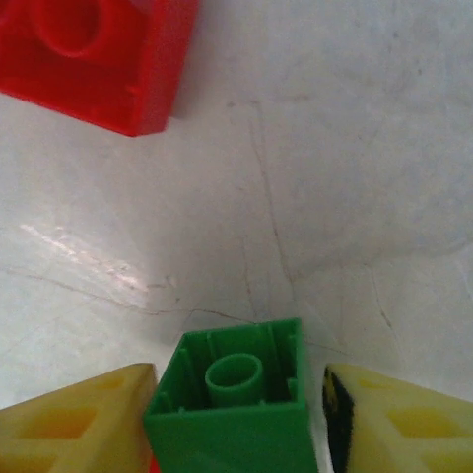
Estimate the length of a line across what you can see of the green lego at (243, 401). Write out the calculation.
True size ~ 3.1 cm
Edges: (145, 413), (304, 395)
Apparent size = sqrt((304 - 145)**2 + (413 - 395)**2) = 160 px
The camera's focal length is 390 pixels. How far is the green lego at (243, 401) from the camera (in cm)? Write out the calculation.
Depth = focal length * true size / apparent size = 390 * 3.1 / 160 = 7.6 cm
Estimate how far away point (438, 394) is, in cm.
7.2
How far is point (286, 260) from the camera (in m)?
0.09
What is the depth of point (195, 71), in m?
0.08
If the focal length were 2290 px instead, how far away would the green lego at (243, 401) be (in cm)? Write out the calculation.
Depth = focal length * true size / apparent size = 2290 * 3.1 / 160 = 44.4 cm
